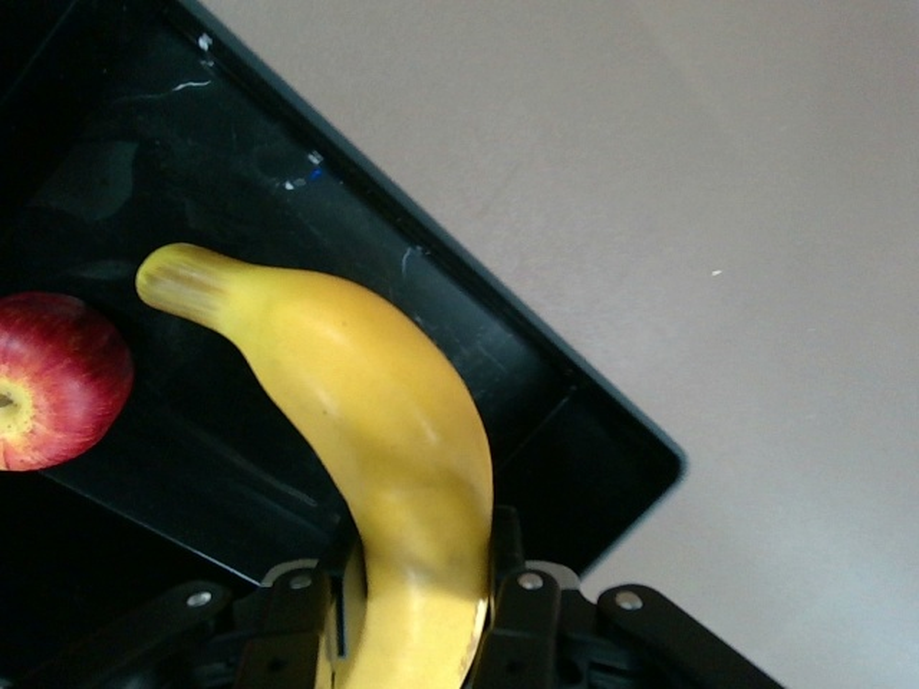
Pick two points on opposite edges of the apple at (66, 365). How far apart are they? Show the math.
True size ≈ 7.1 cm
Endpoints: (66, 296), (66, 460)
Apparent size = 460 - 296 = 164 px
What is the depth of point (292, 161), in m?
0.261
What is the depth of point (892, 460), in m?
0.408
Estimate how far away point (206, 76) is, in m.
0.242
